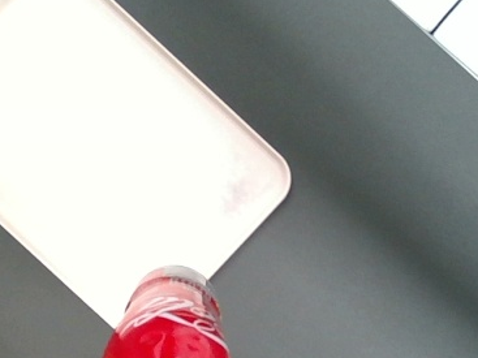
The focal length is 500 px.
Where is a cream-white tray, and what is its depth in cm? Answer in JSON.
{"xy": [60, 115], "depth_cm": 55.7}
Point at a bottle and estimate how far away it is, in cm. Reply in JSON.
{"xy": [167, 354], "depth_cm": 15.6}
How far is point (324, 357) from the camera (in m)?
0.57
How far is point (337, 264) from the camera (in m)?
0.56
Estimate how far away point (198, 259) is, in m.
0.57
